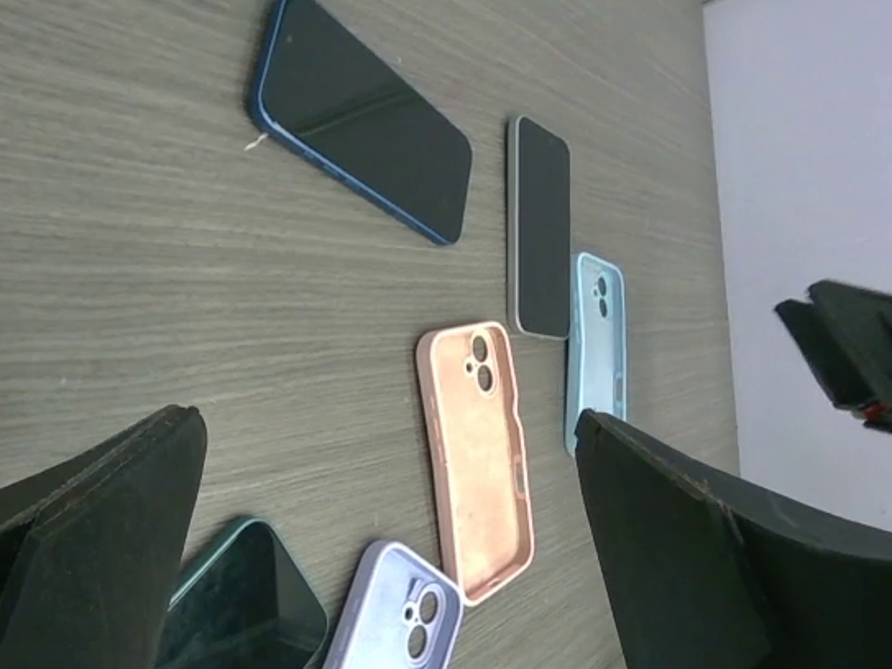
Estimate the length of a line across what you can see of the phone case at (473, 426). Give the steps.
True span ≈ 15.5 cm
Edges: (460, 327), (495, 591)
Span in pixels = √((495 − 460)² + (591 − 327)²) = 266 px
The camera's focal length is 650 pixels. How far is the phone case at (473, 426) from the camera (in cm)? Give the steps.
Depth = focal length × true span ÷ span in pixels = 650 × 15.5 ÷ 266 = 37.9 cm
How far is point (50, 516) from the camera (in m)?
0.085
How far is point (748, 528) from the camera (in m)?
0.077
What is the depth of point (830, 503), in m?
0.734
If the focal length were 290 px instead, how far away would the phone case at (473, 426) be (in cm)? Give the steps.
Depth = focal length × true span ÷ span in pixels = 290 × 15.5 ÷ 266 = 16.9 cm
